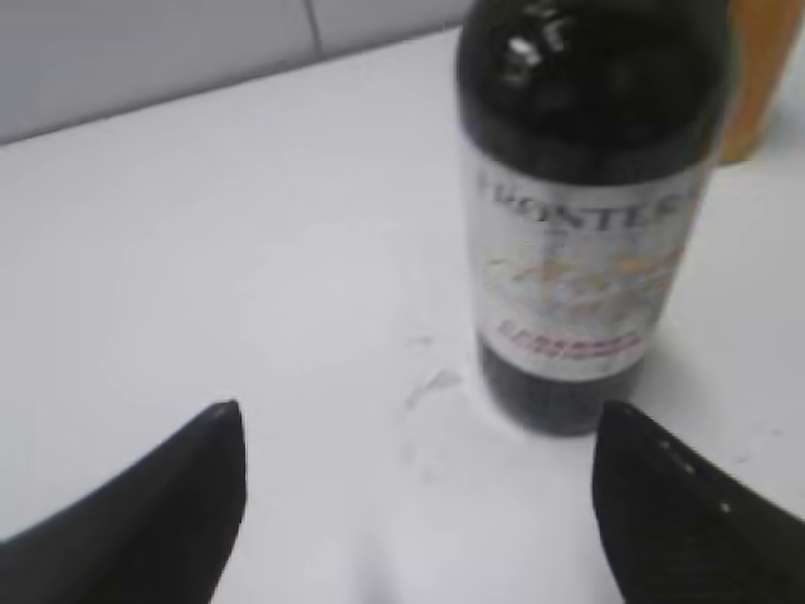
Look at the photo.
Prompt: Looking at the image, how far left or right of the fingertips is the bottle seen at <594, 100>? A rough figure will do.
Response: right 3 centimeters

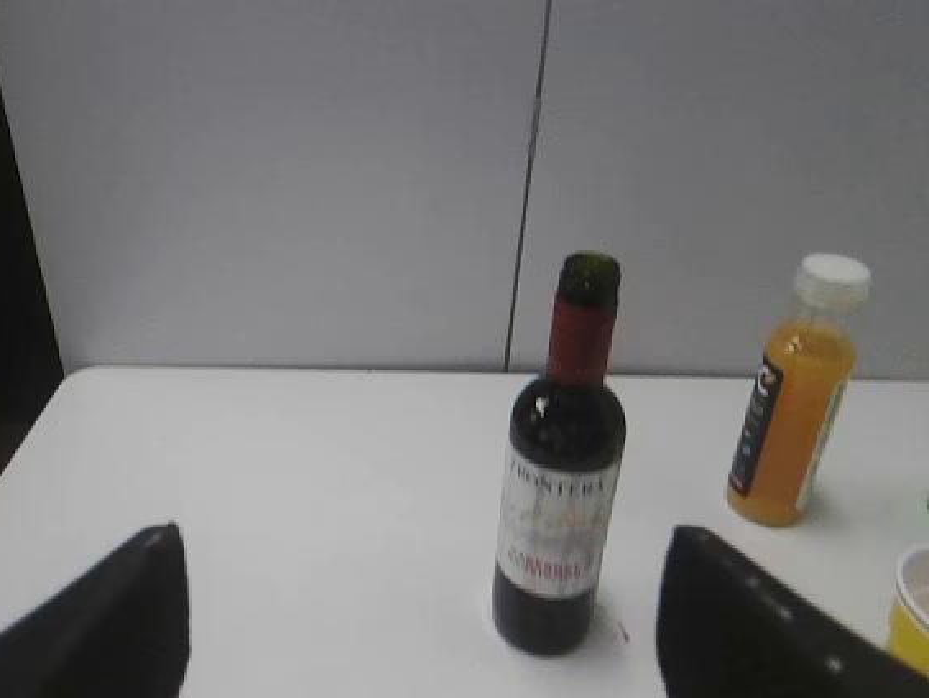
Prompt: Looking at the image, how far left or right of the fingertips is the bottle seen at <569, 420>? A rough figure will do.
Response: right 8 centimeters

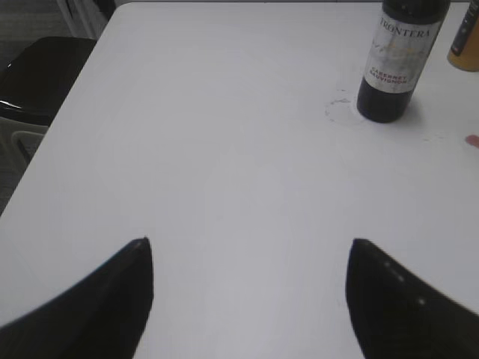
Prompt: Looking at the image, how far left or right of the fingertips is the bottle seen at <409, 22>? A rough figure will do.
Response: right 16 centimeters

